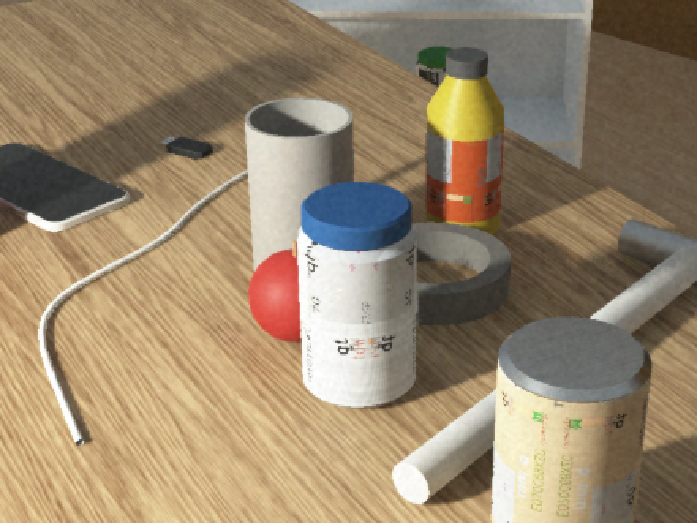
measured depth of the can at <568, 441>:
616 mm.
range pixel <655, 305> to the jar at <357, 294>:
225 mm.
pixel <655, 305> range from camera:
857 mm.
the jar at <357, 294> depth estimate:
744 mm.
